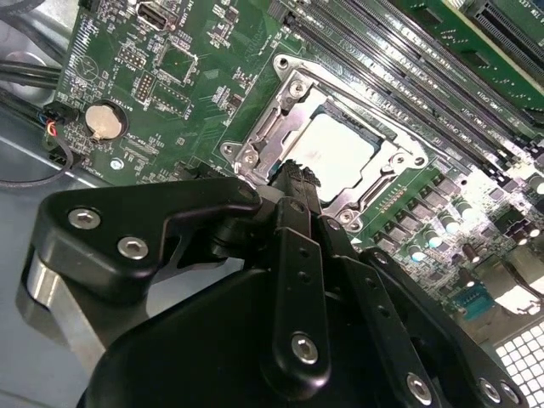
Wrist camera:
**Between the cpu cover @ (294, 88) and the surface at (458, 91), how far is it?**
3 inches

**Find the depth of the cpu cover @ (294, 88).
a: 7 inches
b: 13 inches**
a

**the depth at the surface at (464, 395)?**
3 inches

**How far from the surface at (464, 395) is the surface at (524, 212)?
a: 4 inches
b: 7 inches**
b

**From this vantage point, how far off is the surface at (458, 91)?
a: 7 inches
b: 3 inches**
a

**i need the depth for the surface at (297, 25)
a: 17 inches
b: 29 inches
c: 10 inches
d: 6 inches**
d

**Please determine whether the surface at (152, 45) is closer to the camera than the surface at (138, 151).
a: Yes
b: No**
a

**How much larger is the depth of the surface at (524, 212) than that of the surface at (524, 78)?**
3 inches

